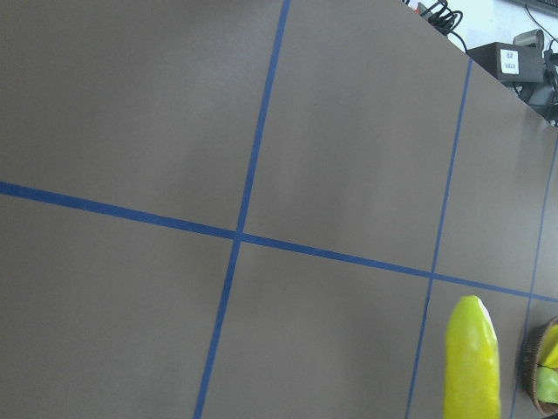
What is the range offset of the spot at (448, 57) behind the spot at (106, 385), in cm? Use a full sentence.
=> The spot at (448, 57) is farther from the camera than the spot at (106, 385) by 29.5 cm.
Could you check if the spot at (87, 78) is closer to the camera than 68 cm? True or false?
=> true
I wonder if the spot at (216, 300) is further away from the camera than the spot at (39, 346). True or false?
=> true
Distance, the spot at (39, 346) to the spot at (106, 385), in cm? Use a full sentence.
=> A string stretched from the spot at (39, 346) to the spot at (106, 385) would measure 7.5 cm.
